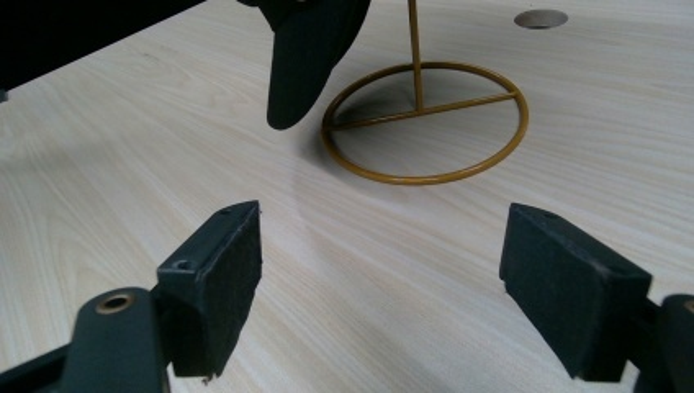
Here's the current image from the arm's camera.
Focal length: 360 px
> Tell me how far it is between the spot at <562, 279> and the spot at <182, 189>. (in mm) Answer in a sentence.
Measured in 3D, the distance from the spot at <562, 279> to the spot at <182, 189> is 264 mm.
> Q: distance between the thin gold stand at pixel <426, 123> and the spot at <103, 110> in mm? Answer in a sentence.
As the crow flies, the thin gold stand at pixel <426, 123> to the spot at <103, 110> is 361 mm.
> Which has the larger depth value, the spot at <126, 126> or the thin gold stand at pixel <426, 123>? Answer in a sentence.
Between the spot at <126, 126> and the thin gold stand at pixel <426, 123>, the object deeper in the scene is the spot at <126, 126>.
> In this image, is the spot at <182, 189> over 600 mm away from the camera?
Nope.
